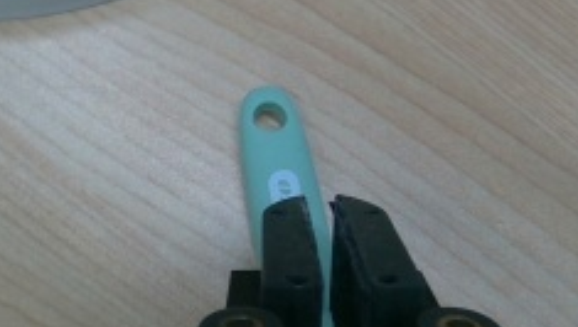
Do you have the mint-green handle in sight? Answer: yes
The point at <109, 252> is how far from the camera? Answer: Somewhere near 123 mm.
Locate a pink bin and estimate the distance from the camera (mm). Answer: No pink bin in view, so I can't say.
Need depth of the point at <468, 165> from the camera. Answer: 138 mm.
